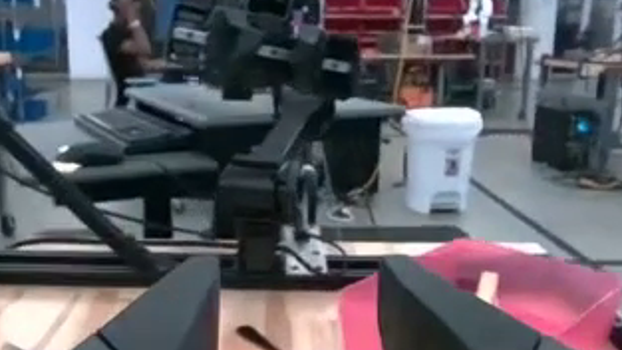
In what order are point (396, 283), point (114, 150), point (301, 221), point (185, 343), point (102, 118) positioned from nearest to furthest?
point (185, 343) → point (396, 283) → point (301, 221) → point (114, 150) → point (102, 118)

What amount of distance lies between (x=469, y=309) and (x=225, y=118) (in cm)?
118.9

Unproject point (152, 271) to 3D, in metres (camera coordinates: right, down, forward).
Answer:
(-0.198, 0.119, 0.777)

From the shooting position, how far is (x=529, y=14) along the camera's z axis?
5.506 metres

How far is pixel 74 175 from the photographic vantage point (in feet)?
3.432

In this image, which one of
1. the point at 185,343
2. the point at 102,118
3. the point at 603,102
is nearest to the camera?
the point at 185,343

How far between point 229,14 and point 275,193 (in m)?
0.246

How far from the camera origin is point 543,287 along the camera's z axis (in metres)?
0.750

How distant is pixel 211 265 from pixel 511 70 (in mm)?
5841

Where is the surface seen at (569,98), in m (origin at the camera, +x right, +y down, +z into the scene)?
(1.861, -0.559, 4.903)

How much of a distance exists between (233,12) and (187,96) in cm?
93.4

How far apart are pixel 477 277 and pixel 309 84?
33.6 cm

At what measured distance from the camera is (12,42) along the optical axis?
4.690 m

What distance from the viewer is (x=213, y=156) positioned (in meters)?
1.229

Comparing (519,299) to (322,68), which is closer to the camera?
(322,68)

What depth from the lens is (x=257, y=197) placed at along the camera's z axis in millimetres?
762

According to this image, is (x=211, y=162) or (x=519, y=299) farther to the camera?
(x=211, y=162)

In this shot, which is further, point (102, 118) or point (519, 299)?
point (102, 118)

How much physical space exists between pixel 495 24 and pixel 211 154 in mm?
4806

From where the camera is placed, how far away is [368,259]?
86.0 cm

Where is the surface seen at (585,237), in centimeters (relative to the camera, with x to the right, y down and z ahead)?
(145.2, 33.6, 361.2)

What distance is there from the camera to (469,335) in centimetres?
7.7

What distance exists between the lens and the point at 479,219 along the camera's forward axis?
12.586 ft
